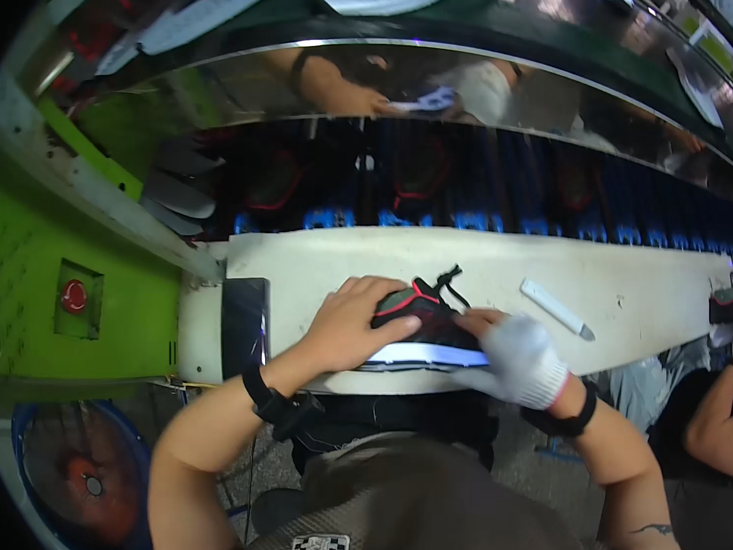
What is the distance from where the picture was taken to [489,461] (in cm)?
48.6

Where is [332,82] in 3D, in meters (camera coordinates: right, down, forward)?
(-0.068, -0.309, 0.420)

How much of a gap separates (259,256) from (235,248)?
1.95 inches

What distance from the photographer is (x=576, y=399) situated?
27.4 centimetres

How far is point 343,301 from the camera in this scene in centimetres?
34.9

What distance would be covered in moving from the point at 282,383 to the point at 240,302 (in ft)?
1.517

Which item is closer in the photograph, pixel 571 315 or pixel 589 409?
pixel 589 409

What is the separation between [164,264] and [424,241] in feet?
1.514

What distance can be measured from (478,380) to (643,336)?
443 millimetres

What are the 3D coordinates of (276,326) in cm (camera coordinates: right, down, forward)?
(-13.5, 7.6, 43.3)

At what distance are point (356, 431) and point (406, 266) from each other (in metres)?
0.303

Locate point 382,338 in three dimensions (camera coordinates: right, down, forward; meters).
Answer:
(0.016, 0.068, 0.324)

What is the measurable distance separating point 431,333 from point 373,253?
16.6 cm

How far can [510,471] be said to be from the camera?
3.463 feet

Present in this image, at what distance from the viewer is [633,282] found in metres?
0.452

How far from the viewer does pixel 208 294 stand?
1.473 feet

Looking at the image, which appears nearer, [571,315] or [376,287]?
[376,287]

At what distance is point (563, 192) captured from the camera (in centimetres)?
48.0

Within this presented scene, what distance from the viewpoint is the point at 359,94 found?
42.7 centimetres

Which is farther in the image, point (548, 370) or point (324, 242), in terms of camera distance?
point (324, 242)

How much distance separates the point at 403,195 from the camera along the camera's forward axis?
0.469 meters
